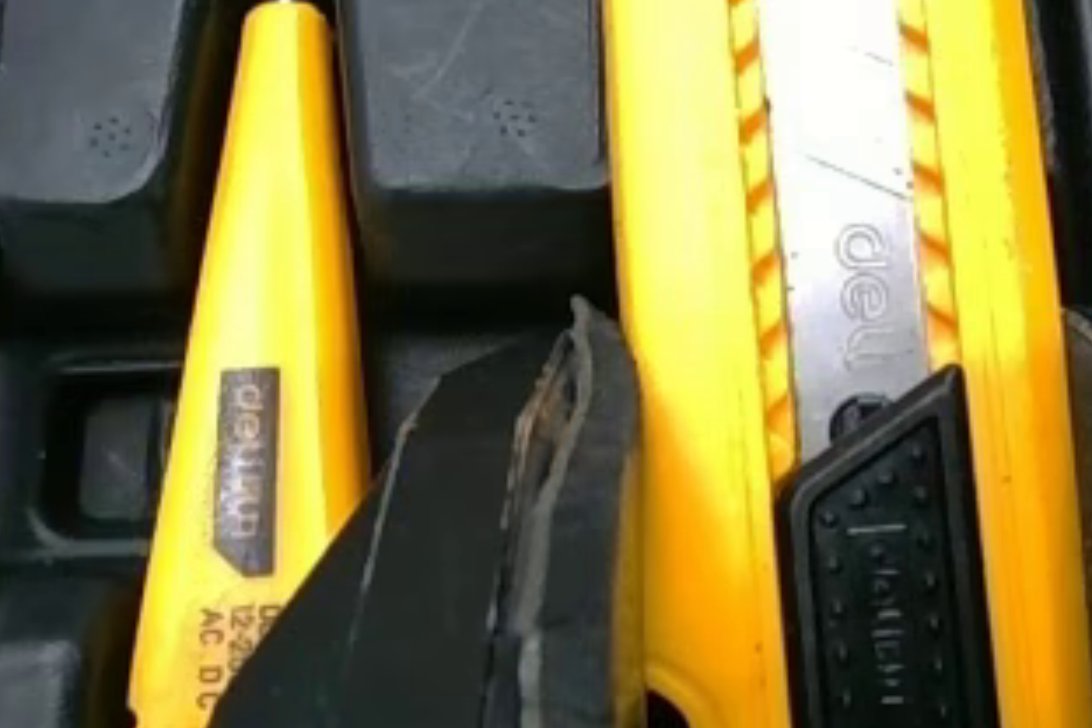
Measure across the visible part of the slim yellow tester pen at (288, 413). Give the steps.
True size ≈ 1.4 cm
Opposite edges: (178, 393), (364, 427)
Apparent size = √((364 - 178)² + (427 - 393)²) = 189 px
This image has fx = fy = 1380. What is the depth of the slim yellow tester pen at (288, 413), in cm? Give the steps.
Depth = focal length × true size / apparent size = 1380 × 1.4 / 189 = 10.2 cm
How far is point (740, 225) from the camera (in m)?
0.099
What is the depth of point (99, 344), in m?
0.117
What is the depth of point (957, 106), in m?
0.101
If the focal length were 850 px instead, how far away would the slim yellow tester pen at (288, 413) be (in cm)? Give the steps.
Depth = focal length × true size / apparent size = 850 × 1.4 / 189 = 6.3 cm
